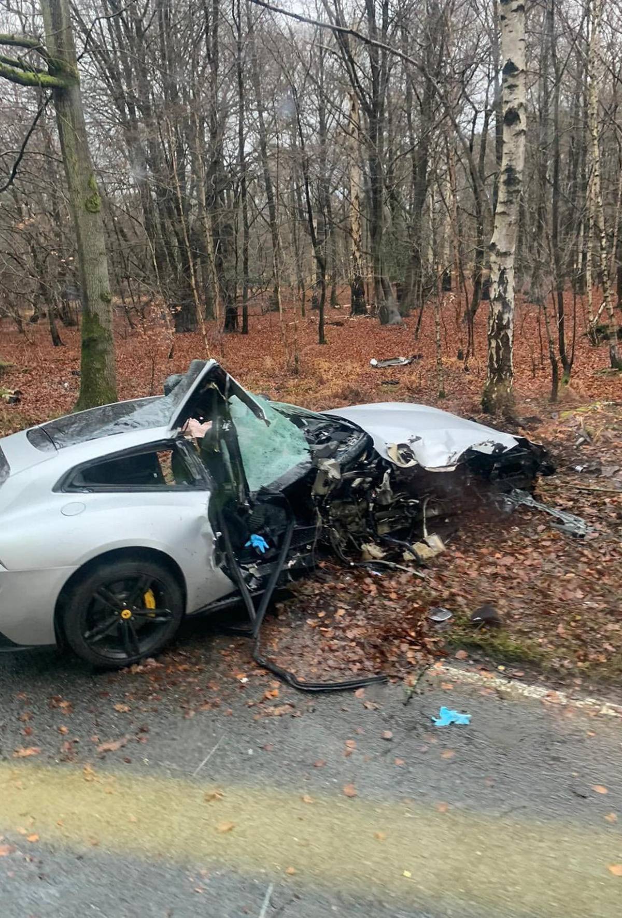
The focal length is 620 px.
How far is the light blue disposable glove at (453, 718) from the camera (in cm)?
343.4
